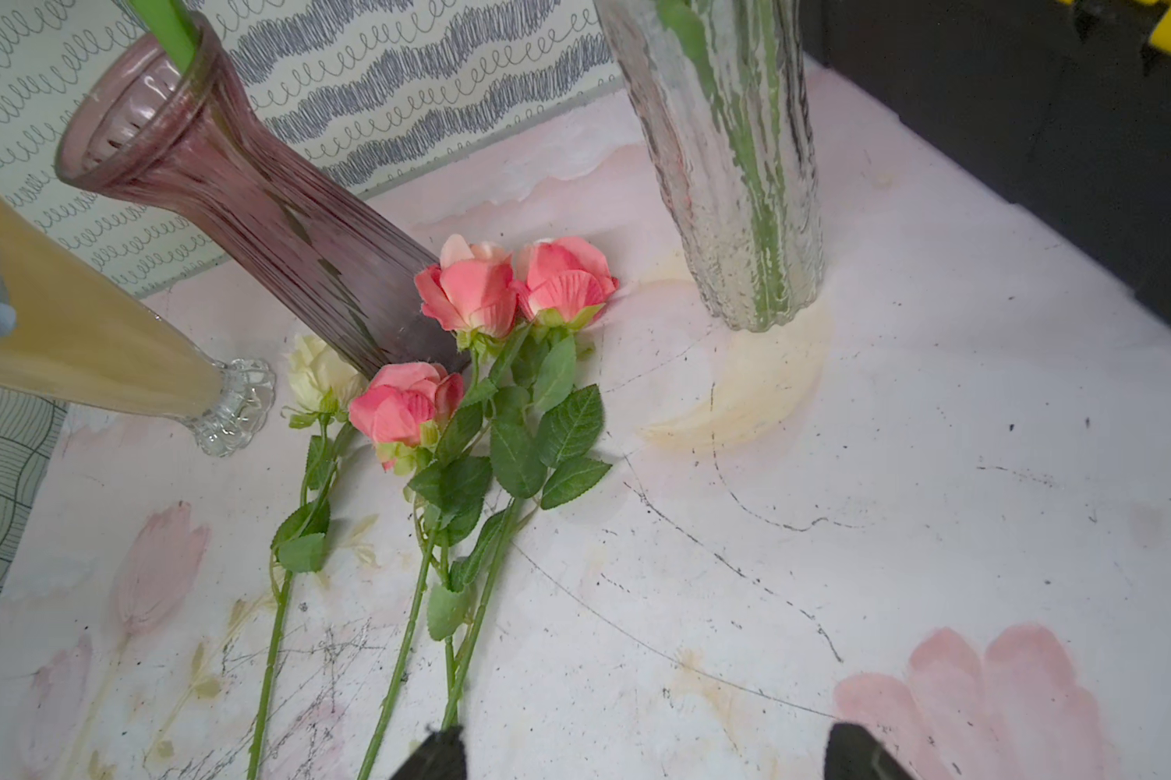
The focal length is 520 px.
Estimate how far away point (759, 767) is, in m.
0.255
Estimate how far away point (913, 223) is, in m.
0.321
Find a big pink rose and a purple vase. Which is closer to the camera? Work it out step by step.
Big pink rose: pixel (566, 284), depth: about 35.1 cm
Purple vase: pixel (166, 141), depth: about 23.0 cm
Compare the depths: 23.0 < 35.1
Closer to the camera: purple vase
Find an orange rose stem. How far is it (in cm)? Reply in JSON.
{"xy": [426, 547], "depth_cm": 34.4}
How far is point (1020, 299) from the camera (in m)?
0.284
